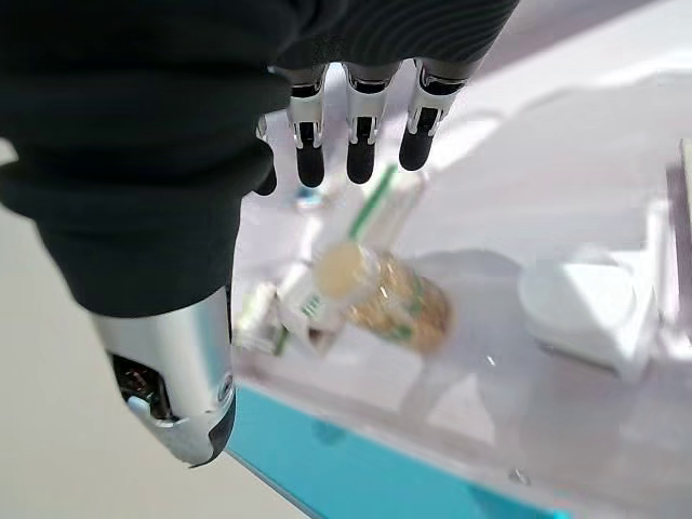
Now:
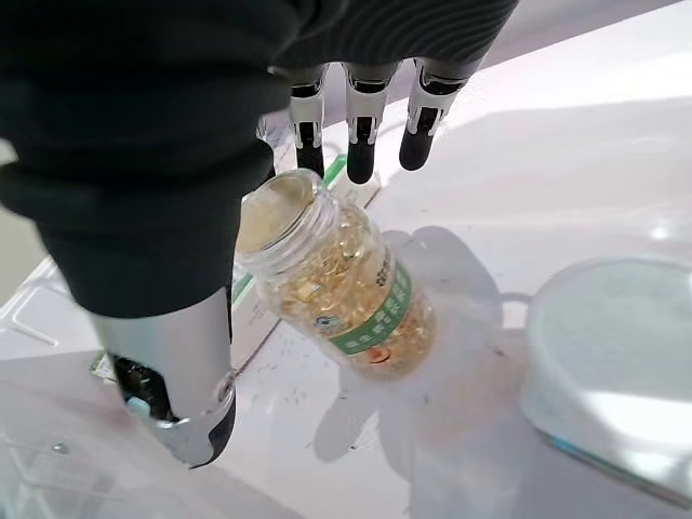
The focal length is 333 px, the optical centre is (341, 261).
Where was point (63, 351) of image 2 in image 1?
hidden
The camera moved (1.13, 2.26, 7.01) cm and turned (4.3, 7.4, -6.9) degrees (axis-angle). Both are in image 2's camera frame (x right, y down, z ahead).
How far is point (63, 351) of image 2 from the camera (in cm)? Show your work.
Same point in image 1: hidden, so can't triangulate
Estimated depth ≈ 22.8 cm
